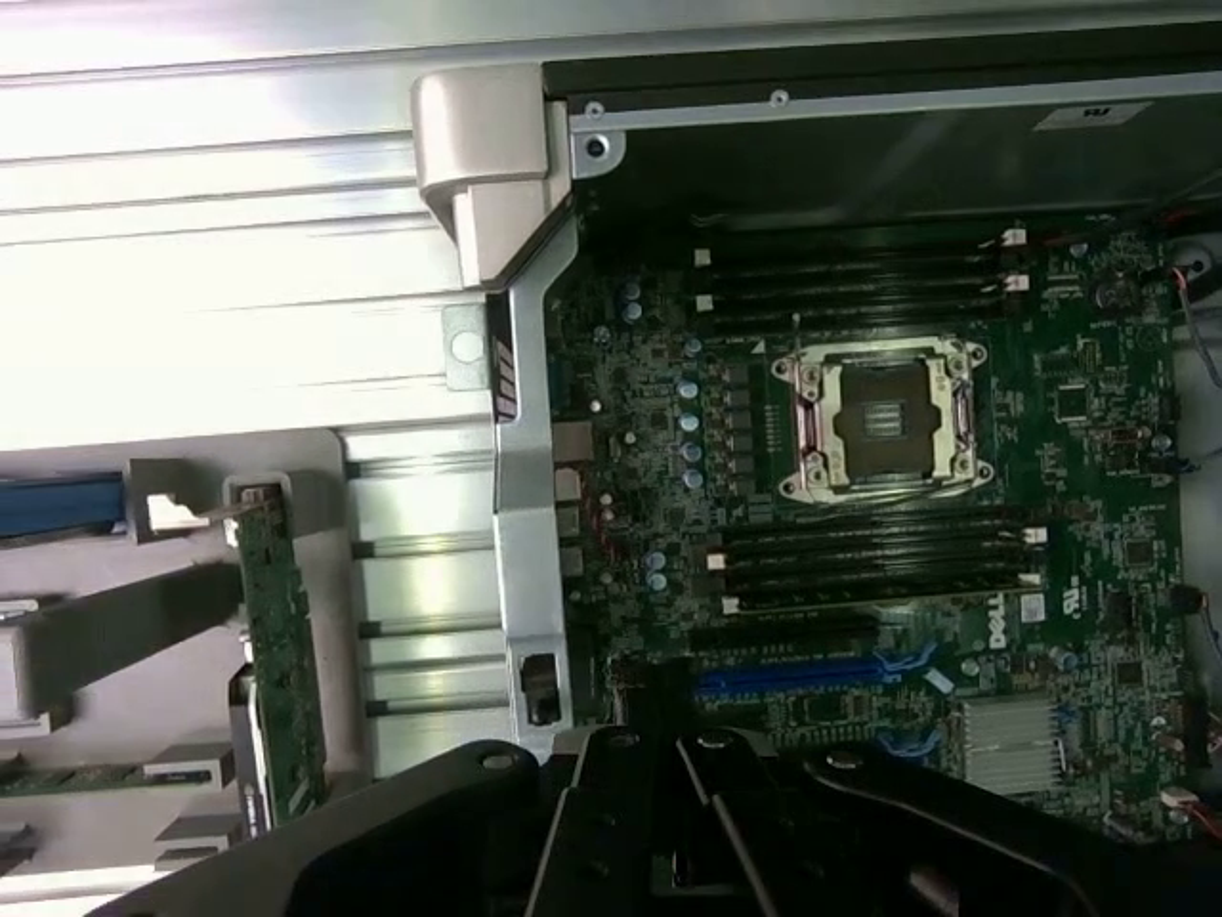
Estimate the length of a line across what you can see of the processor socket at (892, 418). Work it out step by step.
True span ≈ 8.4 cm
Edge pixels: (794, 425), (972, 414)
Apparent span = sqrt((972 - 794)^2 + (425 - 414)^2) = 178 px
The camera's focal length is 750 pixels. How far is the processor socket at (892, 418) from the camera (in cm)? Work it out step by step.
Depth = focal length * true span / apparent span = 750 * 8.4 / 178 = 35.4 cm
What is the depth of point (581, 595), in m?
0.35
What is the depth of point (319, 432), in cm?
36.6
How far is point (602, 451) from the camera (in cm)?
35.2
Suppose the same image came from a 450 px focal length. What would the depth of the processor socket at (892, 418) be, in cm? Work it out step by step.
Depth = focal length * true span / apparent span = 450 * 8.4 / 178 = 21.2 cm
